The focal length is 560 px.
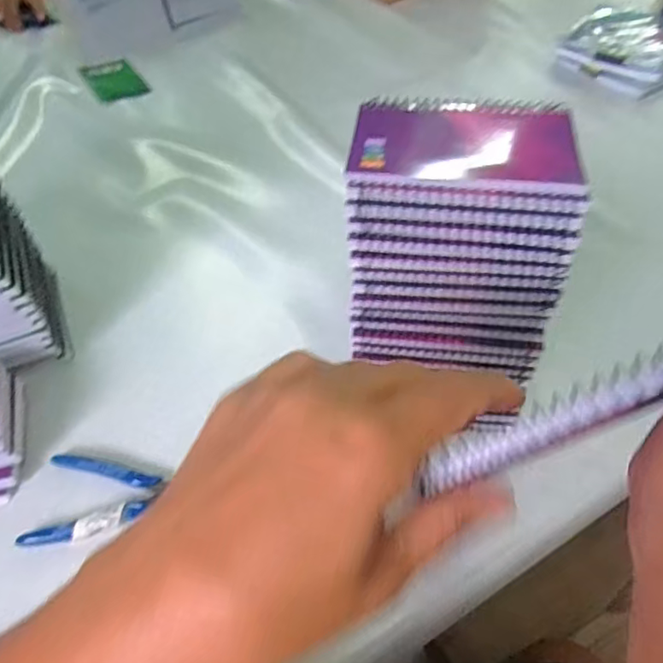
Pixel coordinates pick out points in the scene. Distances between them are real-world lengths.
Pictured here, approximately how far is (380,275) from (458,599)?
0.231 meters

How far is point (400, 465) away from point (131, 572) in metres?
0.078

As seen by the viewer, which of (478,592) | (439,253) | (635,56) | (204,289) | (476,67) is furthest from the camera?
(476,67)

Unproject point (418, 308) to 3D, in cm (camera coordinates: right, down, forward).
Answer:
(5.6, -1.5, 36.1)

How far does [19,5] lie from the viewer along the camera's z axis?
37.17 inches

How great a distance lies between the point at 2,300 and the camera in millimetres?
434

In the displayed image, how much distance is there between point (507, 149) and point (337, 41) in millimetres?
716

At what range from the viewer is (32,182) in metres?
0.686

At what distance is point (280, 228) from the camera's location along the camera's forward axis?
64.0cm

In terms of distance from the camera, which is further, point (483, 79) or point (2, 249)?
point (483, 79)

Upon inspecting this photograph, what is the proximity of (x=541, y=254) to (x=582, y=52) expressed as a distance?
66.3cm

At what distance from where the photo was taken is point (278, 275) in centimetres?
60.4

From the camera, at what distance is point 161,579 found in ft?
0.473

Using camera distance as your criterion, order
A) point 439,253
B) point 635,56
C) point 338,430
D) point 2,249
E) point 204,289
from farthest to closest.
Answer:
point 635,56, point 204,289, point 2,249, point 439,253, point 338,430

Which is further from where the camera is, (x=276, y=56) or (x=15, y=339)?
(x=276, y=56)

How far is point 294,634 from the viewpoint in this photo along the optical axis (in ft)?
0.487

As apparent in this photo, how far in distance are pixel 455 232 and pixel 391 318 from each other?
7.9cm

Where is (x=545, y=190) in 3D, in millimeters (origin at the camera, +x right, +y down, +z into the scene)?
(116, -76, 302)

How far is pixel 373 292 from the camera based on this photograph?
0.356 meters

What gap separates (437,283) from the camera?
34.3 centimetres

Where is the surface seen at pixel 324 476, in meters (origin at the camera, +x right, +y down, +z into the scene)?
(-0.002, 0.038, 0.146)

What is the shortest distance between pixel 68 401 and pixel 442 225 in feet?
1.176

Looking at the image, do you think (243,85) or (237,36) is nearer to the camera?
(243,85)
